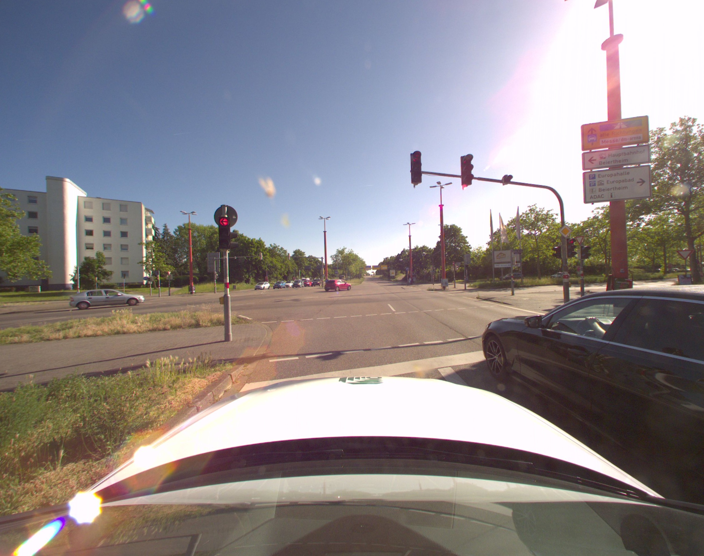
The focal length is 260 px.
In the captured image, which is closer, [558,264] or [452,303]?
[452,303]

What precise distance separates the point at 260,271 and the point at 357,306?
64560 millimetres

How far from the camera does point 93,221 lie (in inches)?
2091

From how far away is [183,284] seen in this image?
59.7m

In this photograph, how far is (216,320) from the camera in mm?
9775

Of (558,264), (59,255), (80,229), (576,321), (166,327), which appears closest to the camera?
(576,321)

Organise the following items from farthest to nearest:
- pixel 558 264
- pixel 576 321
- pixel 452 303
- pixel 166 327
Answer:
1. pixel 558 264
2. pixel 452 303
3. pixel 166 327
4. pixel 576 321

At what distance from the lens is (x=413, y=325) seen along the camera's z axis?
331 inches

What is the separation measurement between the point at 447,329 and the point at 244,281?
67758mm

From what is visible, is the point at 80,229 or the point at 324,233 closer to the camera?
the point at 324,233

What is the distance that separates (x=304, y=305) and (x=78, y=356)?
10.5 metres

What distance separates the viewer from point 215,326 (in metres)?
9.27

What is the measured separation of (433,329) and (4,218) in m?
57.6

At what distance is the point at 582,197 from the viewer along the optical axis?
32.2 feet

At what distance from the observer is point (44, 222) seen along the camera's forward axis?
49.7 meters

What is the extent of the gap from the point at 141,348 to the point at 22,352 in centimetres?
292

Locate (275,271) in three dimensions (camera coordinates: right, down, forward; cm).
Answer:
(-2376, -143, 7662)

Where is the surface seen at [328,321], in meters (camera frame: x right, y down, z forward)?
(-1.04, 1.65, 9.73)

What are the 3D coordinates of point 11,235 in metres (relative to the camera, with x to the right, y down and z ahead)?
(-43.57, -5.07, 33.26)

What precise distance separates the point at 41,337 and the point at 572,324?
1295 centimetres

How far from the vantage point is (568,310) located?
2.93 metres

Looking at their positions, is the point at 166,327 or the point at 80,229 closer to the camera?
the point at 166,327

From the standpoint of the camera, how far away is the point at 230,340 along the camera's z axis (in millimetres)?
6849
